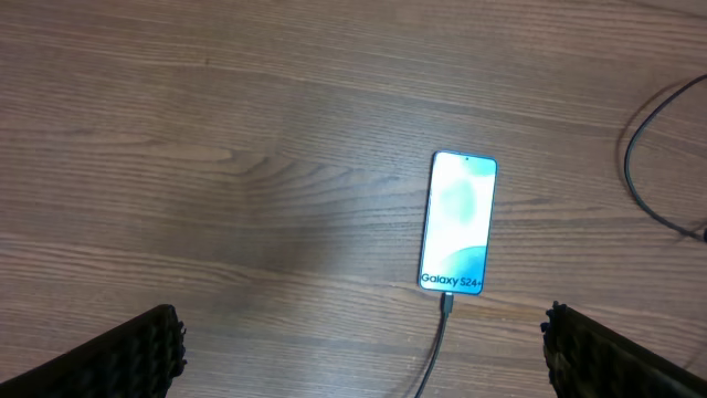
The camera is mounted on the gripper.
(1) Estimate how far from the lens the phone at (x=462, y=181) is. Tell me briefly.
Solution: Its depth is about 16.1 in.
(2) Should the hand be moved left or right to match up with the phone at (x=462, y=181)? Tell me briefly.
Solution: Right!
